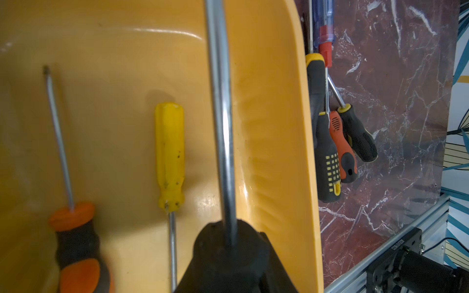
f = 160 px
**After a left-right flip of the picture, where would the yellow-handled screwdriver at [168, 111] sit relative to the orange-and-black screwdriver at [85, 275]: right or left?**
Left.

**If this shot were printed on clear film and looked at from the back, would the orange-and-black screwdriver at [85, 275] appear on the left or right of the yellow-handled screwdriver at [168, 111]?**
Right.

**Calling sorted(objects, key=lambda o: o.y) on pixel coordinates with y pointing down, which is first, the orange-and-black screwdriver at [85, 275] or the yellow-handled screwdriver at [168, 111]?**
The yellow-handled screwdriver.

